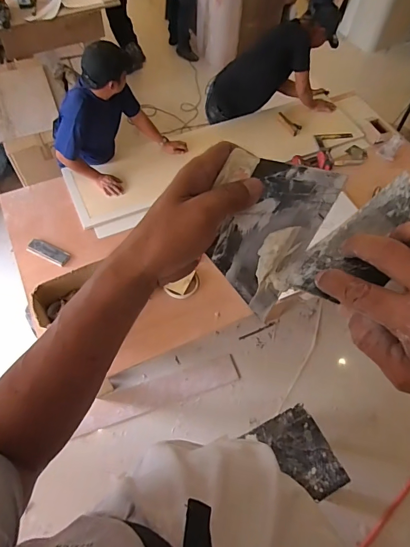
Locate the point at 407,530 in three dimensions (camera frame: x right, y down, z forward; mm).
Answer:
(1037, 1321, 1993)

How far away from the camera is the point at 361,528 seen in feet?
6.61

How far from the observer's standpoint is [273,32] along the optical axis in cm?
214.6

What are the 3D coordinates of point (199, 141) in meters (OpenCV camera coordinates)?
(-0.036, -0.860, 2.528)

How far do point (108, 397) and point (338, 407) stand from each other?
133.7 centimetres

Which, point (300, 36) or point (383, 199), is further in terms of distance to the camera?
point (300, 36)

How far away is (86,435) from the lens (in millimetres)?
2177

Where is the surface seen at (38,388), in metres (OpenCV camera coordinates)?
(-0.143, 0.098, 0.333)

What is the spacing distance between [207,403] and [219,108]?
1845mm

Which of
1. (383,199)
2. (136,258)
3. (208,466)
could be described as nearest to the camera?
(136,258)

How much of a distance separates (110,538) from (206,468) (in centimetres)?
15.9

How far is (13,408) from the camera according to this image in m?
0.33

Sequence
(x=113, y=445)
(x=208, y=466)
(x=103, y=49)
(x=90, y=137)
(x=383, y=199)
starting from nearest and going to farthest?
1. (x=383, y=199)
2. (x=208, y=466)
3. (x=103, y=49)
4. (x=90, y=137)
5. (x=113, y=445)

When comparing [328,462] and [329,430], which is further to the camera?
[329,430]

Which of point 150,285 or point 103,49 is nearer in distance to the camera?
point 150,285

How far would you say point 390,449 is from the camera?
2.10 meters

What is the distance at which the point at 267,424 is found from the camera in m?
1.87

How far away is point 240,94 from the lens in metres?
2.38

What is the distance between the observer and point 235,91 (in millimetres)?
2391

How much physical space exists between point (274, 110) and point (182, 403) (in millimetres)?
1977

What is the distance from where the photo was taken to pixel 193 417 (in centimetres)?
230.9

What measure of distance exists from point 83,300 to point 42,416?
11.8 cm

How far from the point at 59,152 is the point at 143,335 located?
0.99 meters
